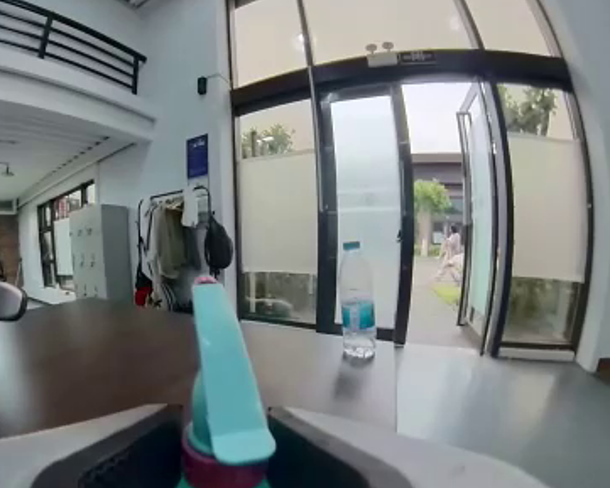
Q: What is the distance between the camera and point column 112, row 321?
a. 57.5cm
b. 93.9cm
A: a. 57.5cm
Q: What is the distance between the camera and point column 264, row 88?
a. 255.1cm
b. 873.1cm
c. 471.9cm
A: a. 255.1cm
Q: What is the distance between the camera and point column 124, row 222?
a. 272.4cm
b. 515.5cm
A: a. 272.4cm
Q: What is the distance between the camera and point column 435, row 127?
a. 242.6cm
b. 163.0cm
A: a. 242.6cm
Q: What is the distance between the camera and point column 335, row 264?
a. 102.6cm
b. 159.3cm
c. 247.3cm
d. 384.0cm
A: c. 247.3cm
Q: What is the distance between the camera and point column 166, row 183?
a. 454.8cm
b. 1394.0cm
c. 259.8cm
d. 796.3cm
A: c. 259.8cm
